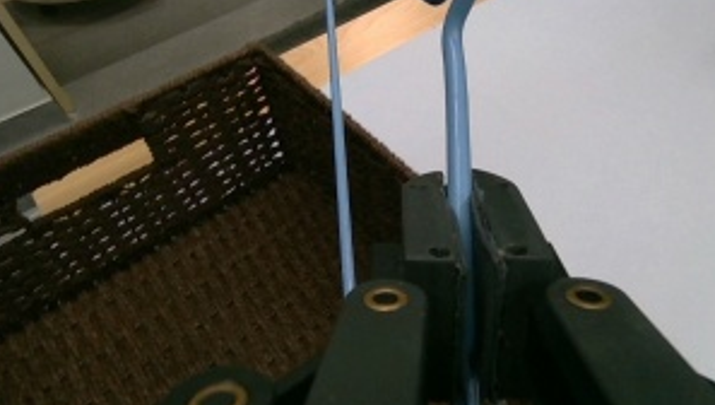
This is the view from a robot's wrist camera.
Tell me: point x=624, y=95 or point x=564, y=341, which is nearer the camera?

Point x=564, y=341 is closer.

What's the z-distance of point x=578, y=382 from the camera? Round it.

Somewhere near 6 centimeters.

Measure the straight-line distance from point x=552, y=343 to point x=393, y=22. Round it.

About 56 centimeters apart.

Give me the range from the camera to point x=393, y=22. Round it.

58 centimeters, roughly.

